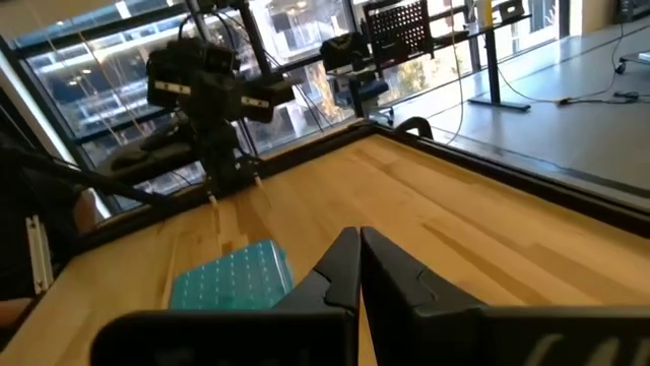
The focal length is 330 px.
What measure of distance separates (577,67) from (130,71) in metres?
4.61

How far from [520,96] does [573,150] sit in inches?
52.83

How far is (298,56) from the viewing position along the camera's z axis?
3.69 m

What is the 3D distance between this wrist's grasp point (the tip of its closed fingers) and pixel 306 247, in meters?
0.37

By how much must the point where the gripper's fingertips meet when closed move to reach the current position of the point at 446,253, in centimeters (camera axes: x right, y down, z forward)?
(12.2, 6.3, 27.2)

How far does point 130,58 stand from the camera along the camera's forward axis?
3194 millimetres

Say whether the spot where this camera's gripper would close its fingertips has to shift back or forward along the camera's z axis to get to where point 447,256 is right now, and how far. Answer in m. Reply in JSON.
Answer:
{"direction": "forward", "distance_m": 0.266}

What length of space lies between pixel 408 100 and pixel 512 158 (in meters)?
1.68

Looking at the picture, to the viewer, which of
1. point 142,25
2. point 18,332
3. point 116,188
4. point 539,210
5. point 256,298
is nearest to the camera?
point 256,298

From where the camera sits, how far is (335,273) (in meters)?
0.07

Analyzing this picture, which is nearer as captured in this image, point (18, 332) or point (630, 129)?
point (18, 332)

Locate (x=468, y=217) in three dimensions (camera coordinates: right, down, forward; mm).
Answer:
(178, 44, 429)

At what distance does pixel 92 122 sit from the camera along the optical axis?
3228mm

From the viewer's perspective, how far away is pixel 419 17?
2416 millimetres

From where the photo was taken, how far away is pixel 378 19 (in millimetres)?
2321

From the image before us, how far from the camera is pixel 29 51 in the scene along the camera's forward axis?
292.0 cm

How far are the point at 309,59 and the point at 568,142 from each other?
2634 millimetres

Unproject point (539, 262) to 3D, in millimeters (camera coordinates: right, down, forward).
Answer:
(209, 80, 329)

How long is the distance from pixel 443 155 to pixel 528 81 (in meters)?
3.66

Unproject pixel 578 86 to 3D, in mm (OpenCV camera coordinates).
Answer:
(2266, -887, 3006)

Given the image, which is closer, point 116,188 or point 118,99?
point 116,188

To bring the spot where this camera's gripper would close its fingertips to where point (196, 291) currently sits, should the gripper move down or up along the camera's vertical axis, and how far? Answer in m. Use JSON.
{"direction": "down", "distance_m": 0.089}

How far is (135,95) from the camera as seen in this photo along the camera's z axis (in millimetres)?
3291

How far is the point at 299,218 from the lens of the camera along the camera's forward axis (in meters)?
0.56

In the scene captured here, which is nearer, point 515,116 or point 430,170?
point 430,170

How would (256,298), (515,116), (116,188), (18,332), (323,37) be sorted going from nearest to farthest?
(256,298), (18,332), (116,188), (515,116), (323,37)

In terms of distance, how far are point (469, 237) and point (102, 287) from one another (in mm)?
572
